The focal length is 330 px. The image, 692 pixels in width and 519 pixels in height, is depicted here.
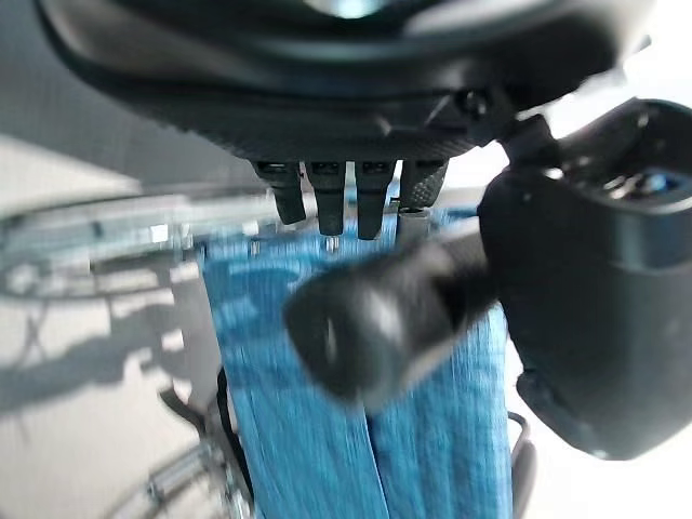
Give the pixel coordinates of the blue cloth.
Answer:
[270,356]

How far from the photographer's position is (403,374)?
0.09m

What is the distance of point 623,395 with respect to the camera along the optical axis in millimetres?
62

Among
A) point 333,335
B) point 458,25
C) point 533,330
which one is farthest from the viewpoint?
point 333,335

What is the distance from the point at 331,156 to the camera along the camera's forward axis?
0.07 m

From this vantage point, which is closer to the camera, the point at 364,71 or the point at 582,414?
the point at 364,71

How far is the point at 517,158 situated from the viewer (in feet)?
0.20

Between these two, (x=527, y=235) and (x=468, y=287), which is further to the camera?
(x=468, y=287)

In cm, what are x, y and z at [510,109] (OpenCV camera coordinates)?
(2.6, -2.8, 5.7)

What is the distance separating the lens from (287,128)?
0.06 metres

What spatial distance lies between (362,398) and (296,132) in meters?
0.08

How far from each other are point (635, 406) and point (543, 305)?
25mm

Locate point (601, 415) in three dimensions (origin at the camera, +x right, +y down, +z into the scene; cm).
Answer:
(5.0, 3.0, 6.8)

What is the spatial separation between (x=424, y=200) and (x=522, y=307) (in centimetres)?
8.2

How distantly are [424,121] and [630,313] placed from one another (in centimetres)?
4.8

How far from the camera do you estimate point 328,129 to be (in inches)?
2.45

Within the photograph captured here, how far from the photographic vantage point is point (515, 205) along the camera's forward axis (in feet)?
0.20

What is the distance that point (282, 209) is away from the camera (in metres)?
0.15
